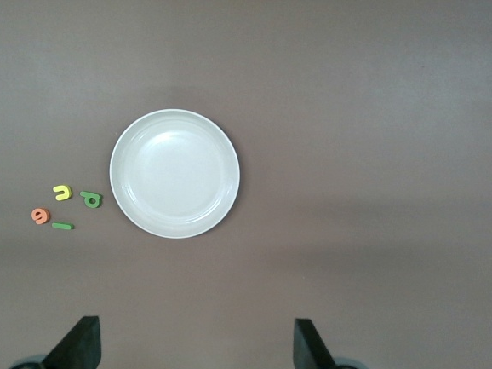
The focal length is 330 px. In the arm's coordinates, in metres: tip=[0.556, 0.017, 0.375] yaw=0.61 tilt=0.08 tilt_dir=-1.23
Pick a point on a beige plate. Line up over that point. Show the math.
Beige plate: pixel (174, 173)
Spot straight below the gripper: (217, 198)
Error right in the image ~ -0.067 m
Error up in the image ~ 0.040 m
Image right, in the arm's axes = (cos(yaw), sin(yaw)) = (cos(0.61), sin(0.61)) = (0.820, 0.573)
Image up, in the arm's axes = (-sin(yaw), cos(yaw)) = (-0.573, 0.820)
Move = error right * image right + error up * image up = -0.067 * (0.820, 0.573) + 0.040 * (-0.573, 0.820) = (-0.078, -0.006) m
Goal = tip + move = (0.556, 0.017) + (-0.078, -0.006) = (0.478, 0.011) m
Distance to move = sqrt((-0.078)**2 + (-0.006)**2) = 0.078 m
Lined up before the move (within 0.02 m)? 0.078 >= 0.02, so no
